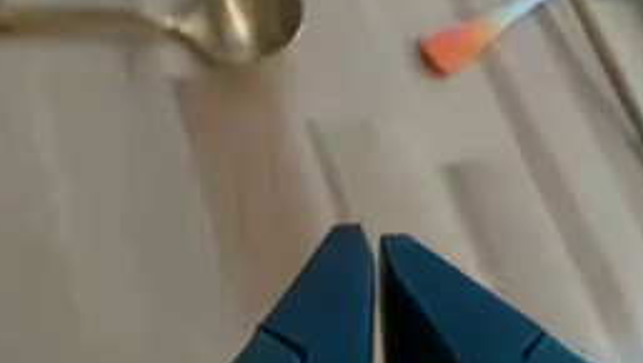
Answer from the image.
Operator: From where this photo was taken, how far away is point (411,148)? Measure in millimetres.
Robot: approx. 293 mm
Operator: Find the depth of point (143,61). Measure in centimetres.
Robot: approx. 25.7 cm
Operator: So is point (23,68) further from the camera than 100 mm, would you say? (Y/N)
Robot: Y
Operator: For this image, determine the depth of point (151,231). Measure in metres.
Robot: approx. 0.234 m
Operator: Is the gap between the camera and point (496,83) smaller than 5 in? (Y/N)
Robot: N
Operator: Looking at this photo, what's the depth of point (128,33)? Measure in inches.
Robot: approx. 10.2 in
